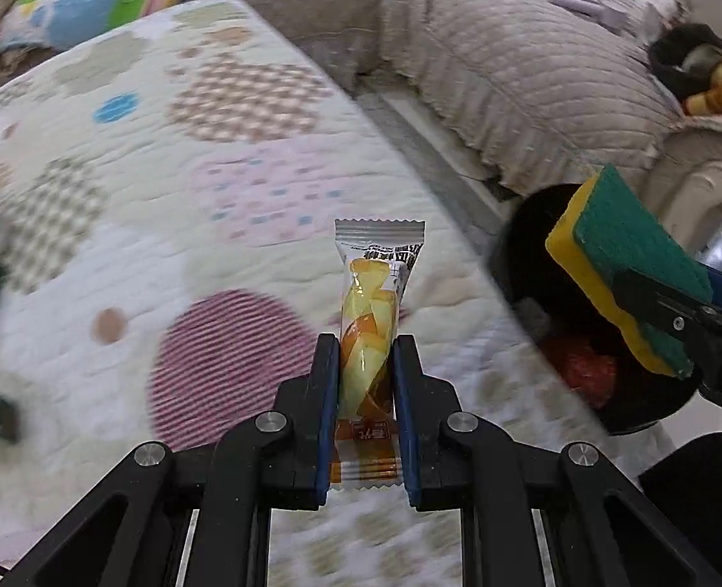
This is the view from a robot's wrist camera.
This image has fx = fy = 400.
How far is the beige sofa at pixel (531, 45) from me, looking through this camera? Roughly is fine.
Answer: 62 cm
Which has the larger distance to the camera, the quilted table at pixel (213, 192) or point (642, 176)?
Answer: point (642, 176)
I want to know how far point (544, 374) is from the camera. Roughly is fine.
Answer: 19 cm
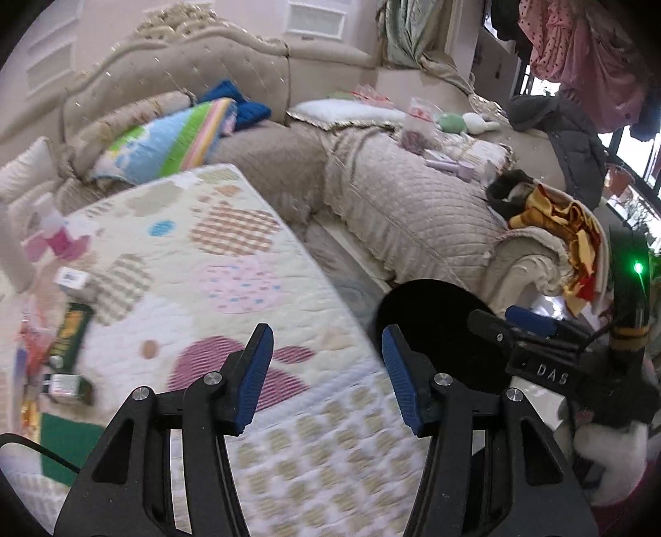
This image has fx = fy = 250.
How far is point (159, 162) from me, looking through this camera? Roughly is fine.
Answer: 72 cm
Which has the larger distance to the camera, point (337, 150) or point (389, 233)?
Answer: point (337, 150)
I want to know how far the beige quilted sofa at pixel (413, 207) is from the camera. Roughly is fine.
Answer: 79 cm
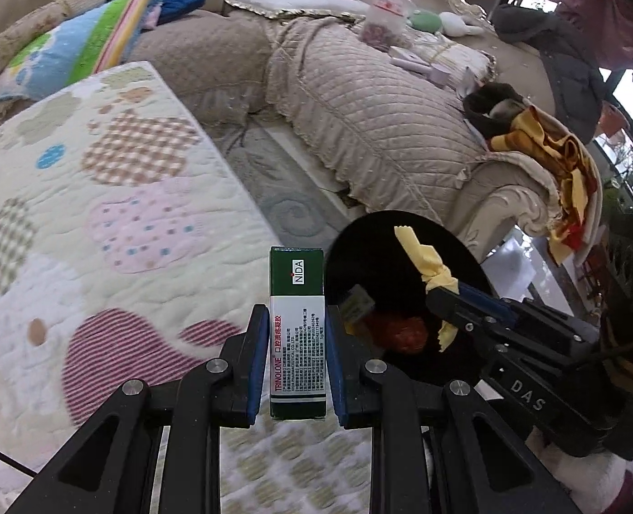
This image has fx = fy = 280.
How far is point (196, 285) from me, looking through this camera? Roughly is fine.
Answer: 18 cm
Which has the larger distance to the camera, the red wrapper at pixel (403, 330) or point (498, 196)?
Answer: point (498, 196)
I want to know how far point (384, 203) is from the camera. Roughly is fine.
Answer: 76 cm
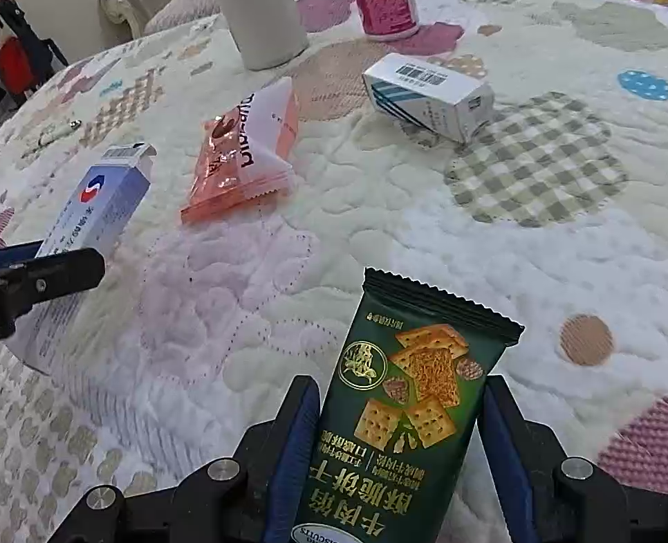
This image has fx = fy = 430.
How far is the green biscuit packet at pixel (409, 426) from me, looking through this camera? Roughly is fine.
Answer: 10 cm
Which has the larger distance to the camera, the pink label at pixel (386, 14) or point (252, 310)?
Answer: the pink label at pixel (386, 14)
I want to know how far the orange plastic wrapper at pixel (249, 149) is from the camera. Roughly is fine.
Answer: 22 cm
